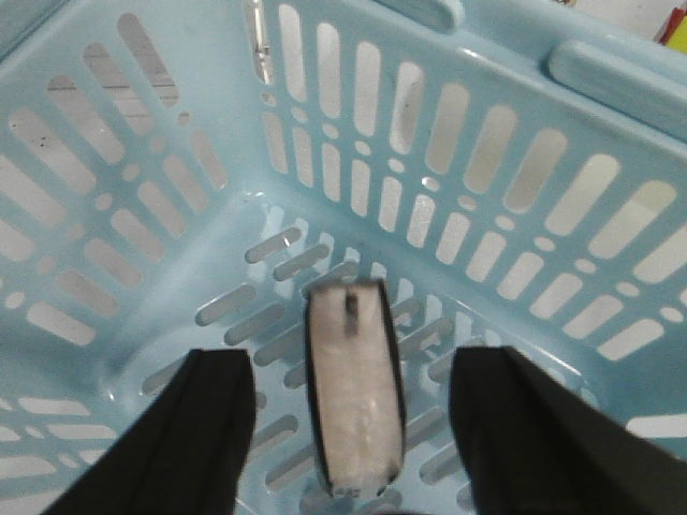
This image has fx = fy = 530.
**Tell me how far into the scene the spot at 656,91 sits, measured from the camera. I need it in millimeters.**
about 155 millimeters

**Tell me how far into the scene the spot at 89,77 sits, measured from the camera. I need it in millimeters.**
about 208 millimeters

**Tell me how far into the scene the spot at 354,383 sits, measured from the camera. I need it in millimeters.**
about 168 millimeters

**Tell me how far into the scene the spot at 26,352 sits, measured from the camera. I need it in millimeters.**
about 245 millimeters

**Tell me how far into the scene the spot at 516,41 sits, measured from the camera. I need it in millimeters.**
about 174 millimeters

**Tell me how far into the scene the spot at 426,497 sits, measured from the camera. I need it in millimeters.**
about 270 millimeters

